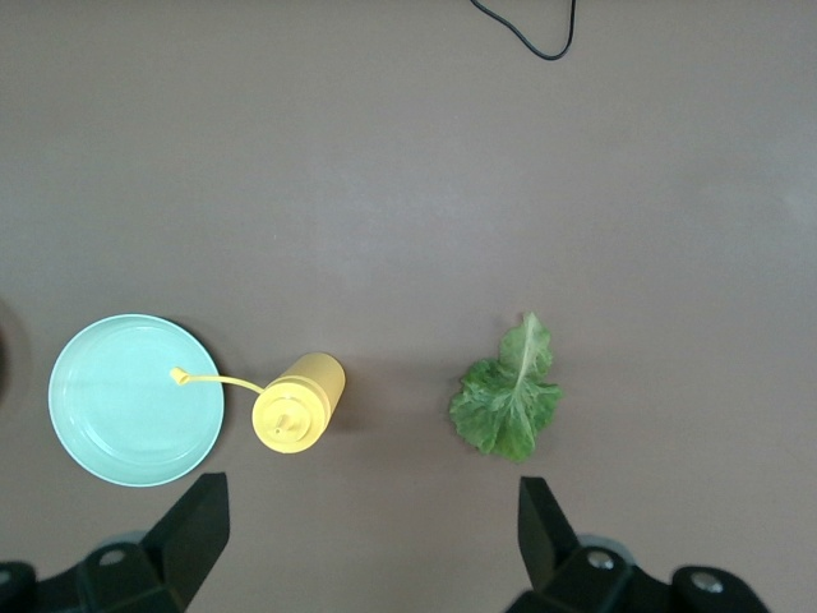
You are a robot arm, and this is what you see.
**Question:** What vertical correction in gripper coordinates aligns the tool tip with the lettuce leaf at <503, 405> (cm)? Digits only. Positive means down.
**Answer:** 10

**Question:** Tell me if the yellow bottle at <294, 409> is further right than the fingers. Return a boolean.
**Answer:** false

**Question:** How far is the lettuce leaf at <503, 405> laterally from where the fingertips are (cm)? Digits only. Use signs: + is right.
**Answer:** 12

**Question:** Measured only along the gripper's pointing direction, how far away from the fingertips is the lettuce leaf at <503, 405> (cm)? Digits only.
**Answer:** 39

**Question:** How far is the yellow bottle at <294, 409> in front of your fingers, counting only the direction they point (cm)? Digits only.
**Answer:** 24

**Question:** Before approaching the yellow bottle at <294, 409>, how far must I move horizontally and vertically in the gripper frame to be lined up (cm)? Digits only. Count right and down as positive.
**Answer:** (-8, 5)

